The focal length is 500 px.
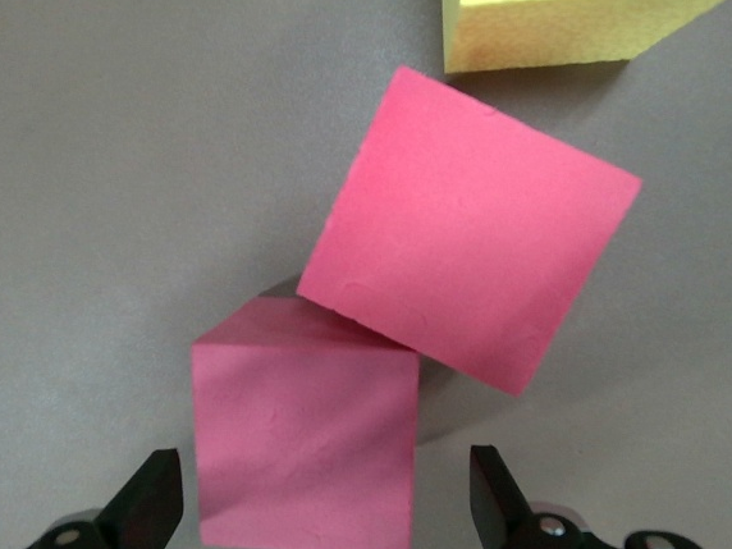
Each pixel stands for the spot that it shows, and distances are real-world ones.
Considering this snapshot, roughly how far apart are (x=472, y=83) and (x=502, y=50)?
0.022 meters

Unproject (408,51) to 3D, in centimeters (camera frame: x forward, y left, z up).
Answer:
(16.7, -1.4, 7.5)

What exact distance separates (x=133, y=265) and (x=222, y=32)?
9.1 cm

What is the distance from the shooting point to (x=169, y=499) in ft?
0.453

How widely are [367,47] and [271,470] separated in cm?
13.6

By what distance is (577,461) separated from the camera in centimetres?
18.4

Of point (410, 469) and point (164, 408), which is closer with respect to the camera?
point (410, 469)

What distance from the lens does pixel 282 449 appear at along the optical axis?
12.5cm

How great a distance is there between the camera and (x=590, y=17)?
0.398 ft

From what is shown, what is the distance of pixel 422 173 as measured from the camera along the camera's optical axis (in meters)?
0.113

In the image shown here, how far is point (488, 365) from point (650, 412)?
100 mm

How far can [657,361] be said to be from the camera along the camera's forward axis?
17.6 centimetres

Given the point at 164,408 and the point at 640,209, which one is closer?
the point at 640,209

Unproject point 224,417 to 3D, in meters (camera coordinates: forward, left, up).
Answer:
(0.125, 0.036, -0.037)

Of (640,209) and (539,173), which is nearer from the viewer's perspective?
(539,173)

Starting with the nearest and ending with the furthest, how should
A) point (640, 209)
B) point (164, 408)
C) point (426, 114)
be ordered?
point (426, 114), point (640, 209), point (164, 408)

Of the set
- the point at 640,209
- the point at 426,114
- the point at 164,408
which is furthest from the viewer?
the point at 164,408

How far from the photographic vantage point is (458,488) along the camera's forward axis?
190 mm

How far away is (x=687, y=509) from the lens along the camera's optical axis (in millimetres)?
183

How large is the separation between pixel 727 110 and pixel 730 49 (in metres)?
0.019

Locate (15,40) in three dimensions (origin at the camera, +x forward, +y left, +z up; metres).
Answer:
(0.177, 0.128, 0.085)

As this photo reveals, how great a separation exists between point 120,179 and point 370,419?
0.131 meters

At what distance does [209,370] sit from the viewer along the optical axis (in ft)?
0.406
